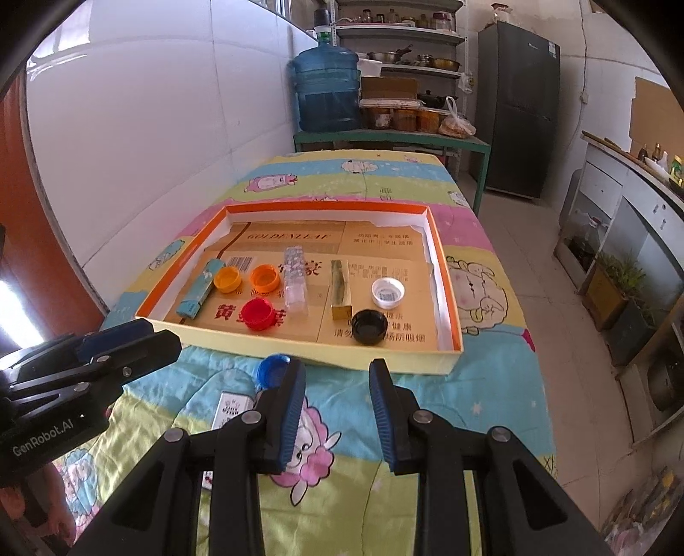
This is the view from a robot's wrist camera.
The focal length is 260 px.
the blue cap at (272, 370) z distance from camera	196 mm.
depth of the white cap at (388, 293)	241 mm.
sensor-to-dark fridge at (517, 111) distance	1187 mm.
the gold box at (341, 289) or the shallow tray at (406, 362) in front	The shallow tray.
which nearer pixel (246, 171) vs the black cap at (370, 327)	The black cap at (370, 327).
the red cap at (257, 314) depth value	237 mm.
